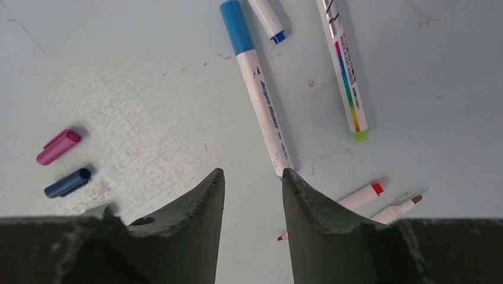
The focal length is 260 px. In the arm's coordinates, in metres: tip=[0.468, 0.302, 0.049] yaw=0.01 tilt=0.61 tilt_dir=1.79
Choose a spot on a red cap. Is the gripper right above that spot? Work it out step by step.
Red cap: pixel (378, 189)
Going straight down, the gripper lands at: (260, 151)
Gap right in the image ≈ 0.082 m
Gap up in the image ≈ -0.022 m
Image right, in the arm's axes = (cos(yaw), sin(yaw)) = (cos(0.01), sin(0.01)) = (1.000, 0.010)
Image up, in the arm's axes = (-sin(yaw), cos(yaw)) = (-0.010, 1.000)
Move = gap right × image right + gap up × image up = 0.082 × (1.000, 0.010) + (-0.022) × (-0.010, 1.000) = (0.082, -0.021) m
Target = tip + move = (0.468, 0.302) + (0.082, -0.021) = (0.550, 0.281) m
Length of the move = √(0.082² + (-0.021)²) = 0.085 m
Lined up (within 0.02 m)? 0.085 ≥ 0.02, so no
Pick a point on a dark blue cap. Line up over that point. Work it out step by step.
Dark blue cap: pixel (231, 11)
Going straight down, the gripper lands at: (260, 151)
Gap right in the image ≈ -0.015 m
Gap up in the image ≈ 0.091 m
Image right, in the arm's axes = (cos(yaw), sin(yaw)) = (cos(0.01), sin(0.01)) = (1.000, 0.010)
Image up, in the arm's axes = (-sin(yaw), cos(yaw)) = (-0.010, 1.000)
Move = gap right × image right + gap up × image up = -0.015 × (1.000, 0.010) + 0.091 × (-0.010, 1.000) = (-0.016, 0.091) m
Target = tip + move = (0.468, 0.302) + (-0.016, 0.091) = (0.452, 0.393) m
Length of the move = √((-0.016)² + 0.091²) = 0.092 m
Lined up already (within 0.02 m)? 0.092 ≥ 0.02, so no
